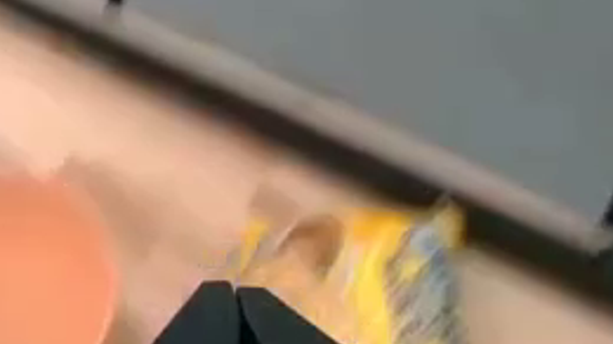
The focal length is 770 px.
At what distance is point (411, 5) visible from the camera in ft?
6.186

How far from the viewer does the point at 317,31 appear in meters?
1.835

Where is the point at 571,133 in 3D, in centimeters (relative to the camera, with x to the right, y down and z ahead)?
(51.6, -7.7, 164.9)

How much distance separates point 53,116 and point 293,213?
0.179 m

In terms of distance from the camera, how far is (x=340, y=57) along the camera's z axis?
1779 millimetres

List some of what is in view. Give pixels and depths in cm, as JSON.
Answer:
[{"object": "yellow packet", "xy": [401, 314], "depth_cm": 37.1}]

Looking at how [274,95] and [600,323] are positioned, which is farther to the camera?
[274,95]

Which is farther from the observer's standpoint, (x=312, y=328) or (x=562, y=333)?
(x=562, y=333)

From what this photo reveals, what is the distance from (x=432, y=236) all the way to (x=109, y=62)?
0.262m

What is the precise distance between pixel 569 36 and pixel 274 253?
5.177ft

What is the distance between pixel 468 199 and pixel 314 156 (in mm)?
92

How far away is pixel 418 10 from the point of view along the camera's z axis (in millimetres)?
1879

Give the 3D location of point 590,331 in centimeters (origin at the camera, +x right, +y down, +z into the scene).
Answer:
(13.9, 8.0, 41.4)

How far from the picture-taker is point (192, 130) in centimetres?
49.1

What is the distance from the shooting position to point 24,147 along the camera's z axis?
0.481 m

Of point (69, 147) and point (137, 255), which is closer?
point (137, 255)

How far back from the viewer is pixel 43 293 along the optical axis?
0.394 metres

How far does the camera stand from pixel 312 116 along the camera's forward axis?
1.568 feet
